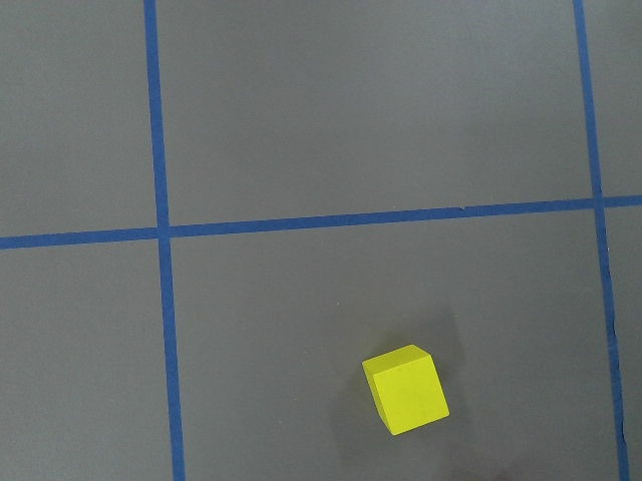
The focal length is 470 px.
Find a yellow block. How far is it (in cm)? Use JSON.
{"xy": [402, 376], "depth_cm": 36.8}
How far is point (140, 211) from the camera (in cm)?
40.0
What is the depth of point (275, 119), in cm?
41.4
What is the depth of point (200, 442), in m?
0.40
